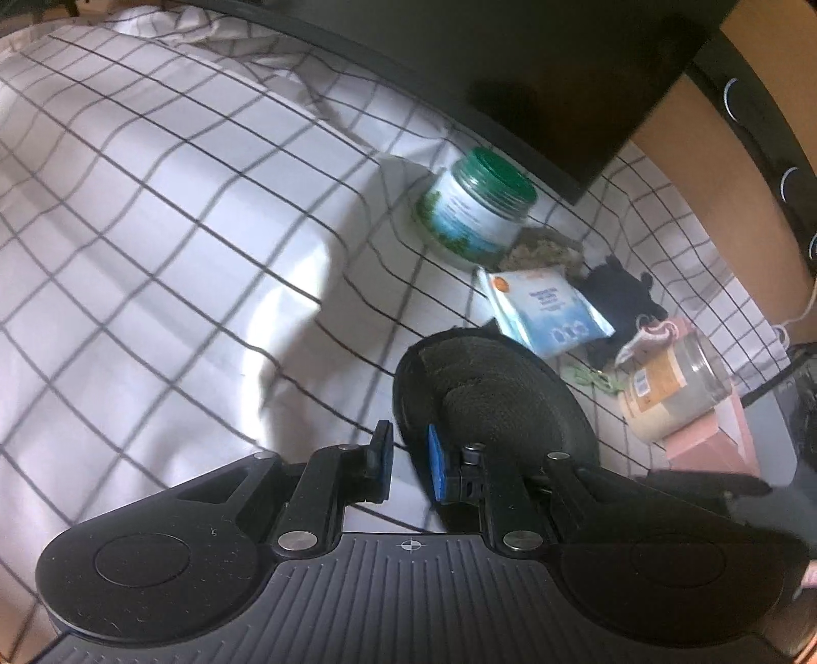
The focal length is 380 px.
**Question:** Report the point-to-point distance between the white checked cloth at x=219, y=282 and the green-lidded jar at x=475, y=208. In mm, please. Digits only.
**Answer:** 183

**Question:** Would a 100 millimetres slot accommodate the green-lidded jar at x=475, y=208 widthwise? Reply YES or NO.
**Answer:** YES.

